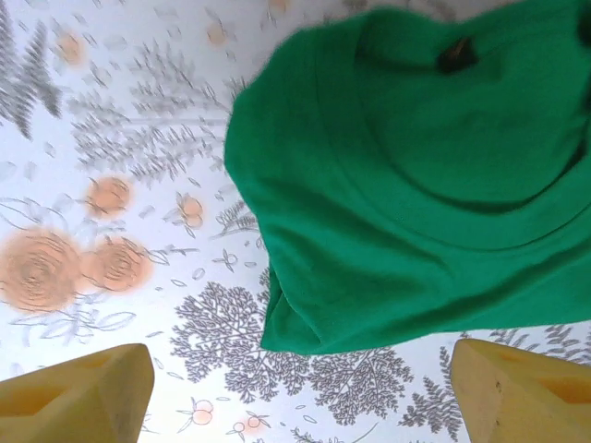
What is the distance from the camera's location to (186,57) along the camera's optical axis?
0.197 m

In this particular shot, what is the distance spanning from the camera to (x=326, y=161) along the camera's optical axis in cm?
16.4

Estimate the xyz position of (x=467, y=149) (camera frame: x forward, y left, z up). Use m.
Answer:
(0.170, -0.081, 0.034)

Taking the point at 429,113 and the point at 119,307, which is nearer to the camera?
the point at 429,113

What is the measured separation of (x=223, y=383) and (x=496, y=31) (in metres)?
0.239

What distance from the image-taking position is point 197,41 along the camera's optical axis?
0.198 m

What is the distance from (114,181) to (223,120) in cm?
6.8

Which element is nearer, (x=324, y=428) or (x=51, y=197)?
(x=51, y=197)

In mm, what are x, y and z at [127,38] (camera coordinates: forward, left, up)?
(194, 93, 99)

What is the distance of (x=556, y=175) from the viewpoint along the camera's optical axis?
17.5cm

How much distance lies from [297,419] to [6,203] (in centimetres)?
20.3

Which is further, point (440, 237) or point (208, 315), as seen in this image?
point (208, 315)

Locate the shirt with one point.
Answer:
(416,185)

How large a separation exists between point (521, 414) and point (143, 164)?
0.194 metres

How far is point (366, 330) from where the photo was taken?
171 millimetres

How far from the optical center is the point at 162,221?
200 millimetres

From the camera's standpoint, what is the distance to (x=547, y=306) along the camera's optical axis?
183 millimetres

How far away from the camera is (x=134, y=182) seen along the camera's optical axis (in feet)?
0.648
